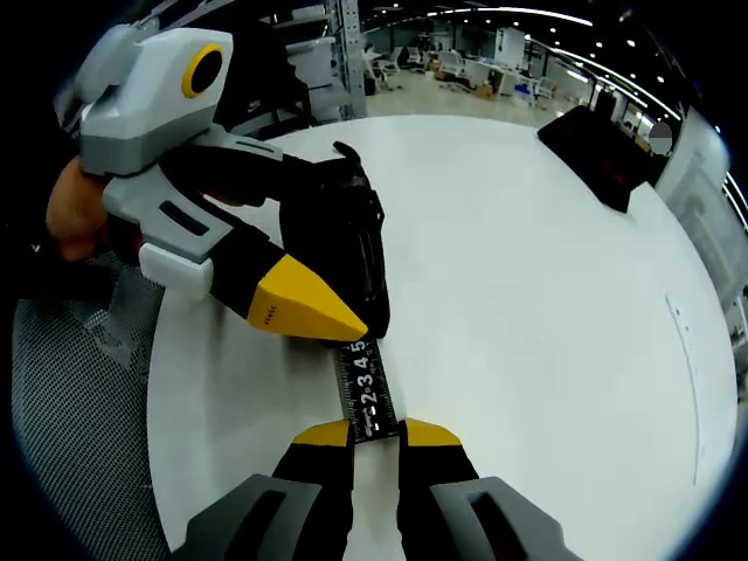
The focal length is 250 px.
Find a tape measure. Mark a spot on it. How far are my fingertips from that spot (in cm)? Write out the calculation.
Where the fingertips would meet: at (384, 410), depth ≈ 12.5 cm
Tape measure: at (362, 380), depth ≈ 12.7 cm
Forward = object depth − fingertip depth = 12.7 − 12.5 = 0.2 cm
Right of the fingertips ≈ -1.2 cm
Down from the fingertips ≈ -1.7 cm
Distance = √(forward² + right² + down²) = √(0.2² + (-1.2)² + (-1.7)²) = 2.1 cm
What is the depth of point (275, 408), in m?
0.134
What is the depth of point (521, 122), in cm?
215.6
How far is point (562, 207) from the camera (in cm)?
21.6
